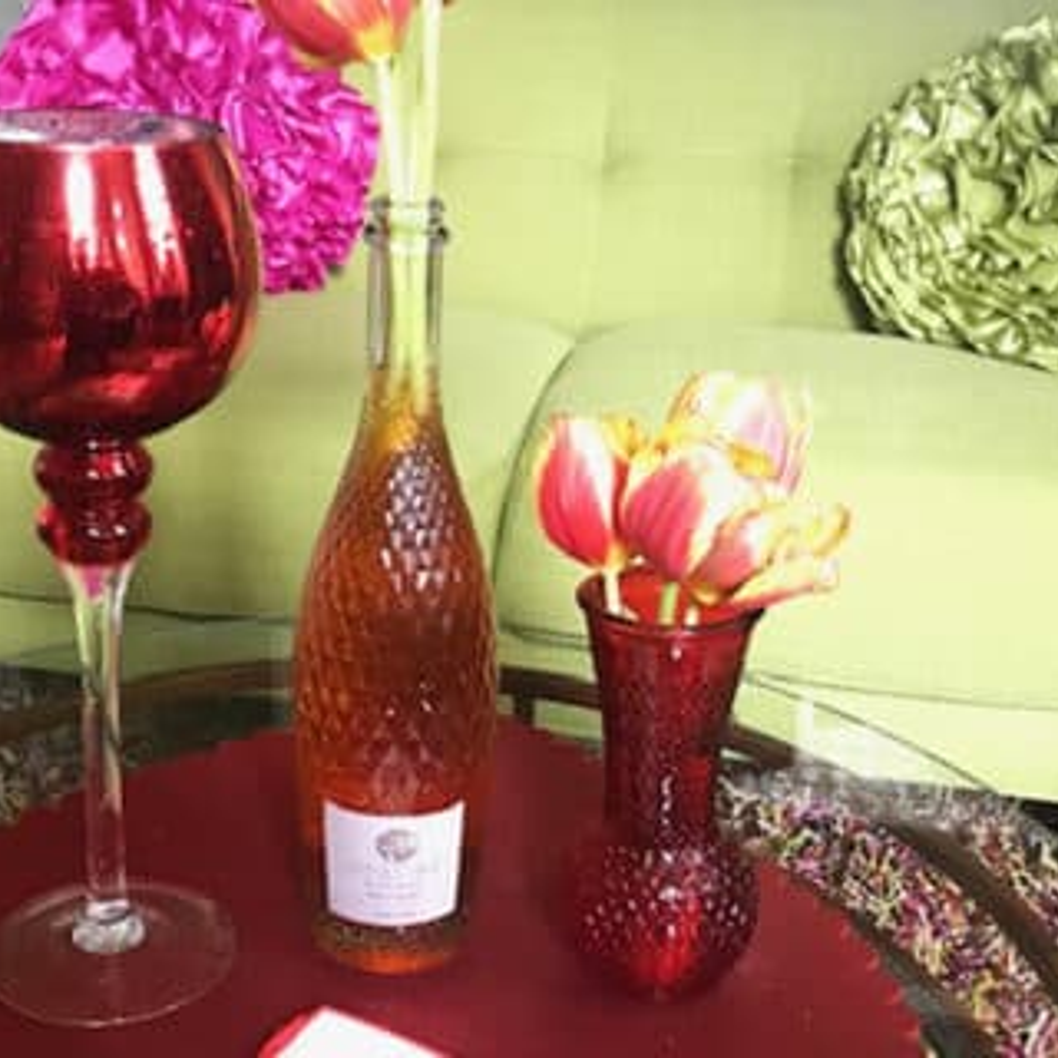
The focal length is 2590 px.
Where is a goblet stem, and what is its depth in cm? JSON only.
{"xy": [104, 758], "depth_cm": 114.3}
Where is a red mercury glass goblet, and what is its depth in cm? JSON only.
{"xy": [87, 368], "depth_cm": 102.4}
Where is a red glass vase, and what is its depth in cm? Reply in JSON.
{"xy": [659, 801], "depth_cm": 108.7}
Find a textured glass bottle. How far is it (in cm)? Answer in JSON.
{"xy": [395, 646], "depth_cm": 110.7}
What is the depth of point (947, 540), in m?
1.659
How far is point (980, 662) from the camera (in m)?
1.687
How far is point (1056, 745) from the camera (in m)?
1.717
